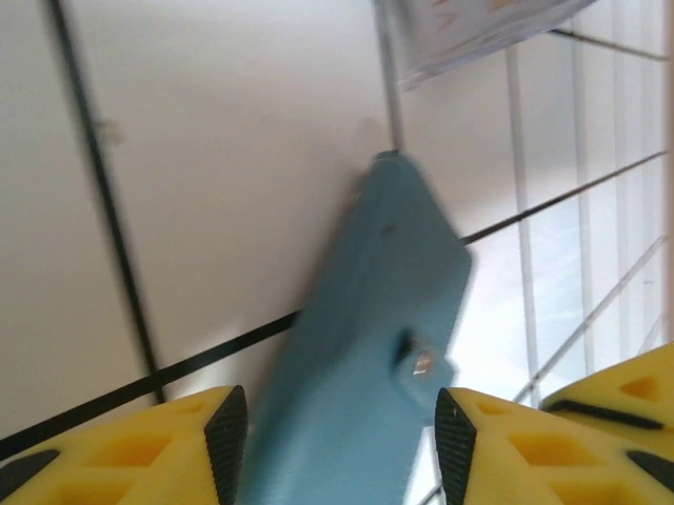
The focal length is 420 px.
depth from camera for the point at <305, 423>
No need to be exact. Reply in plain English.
Roughly 10 cm.
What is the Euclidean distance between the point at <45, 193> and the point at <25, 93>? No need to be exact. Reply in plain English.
Somewhere around 2 cm.
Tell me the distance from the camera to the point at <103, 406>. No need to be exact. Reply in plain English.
It's 9 cm away.
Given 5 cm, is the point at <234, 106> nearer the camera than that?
no
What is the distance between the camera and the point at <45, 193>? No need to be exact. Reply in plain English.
Roughly 8 cm from the viewpoint.
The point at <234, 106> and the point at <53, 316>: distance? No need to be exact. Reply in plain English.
Roughly 6 cm.
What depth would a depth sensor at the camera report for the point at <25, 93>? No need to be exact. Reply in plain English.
Around 8 cm.
